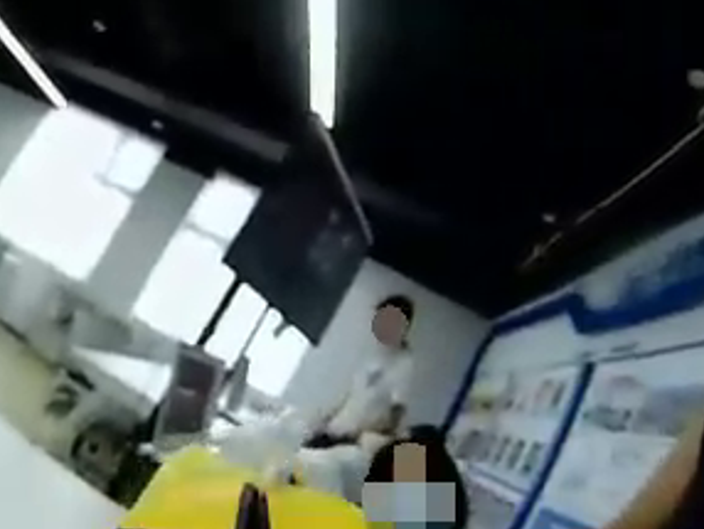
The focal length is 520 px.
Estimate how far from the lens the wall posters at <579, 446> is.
221.4 cm
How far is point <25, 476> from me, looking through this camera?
70.7 cm
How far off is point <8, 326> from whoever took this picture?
413.9 cm
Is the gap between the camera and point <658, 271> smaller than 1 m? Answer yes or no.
no
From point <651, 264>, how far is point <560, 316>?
99.0 cm
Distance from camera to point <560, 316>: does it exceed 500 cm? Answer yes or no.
no
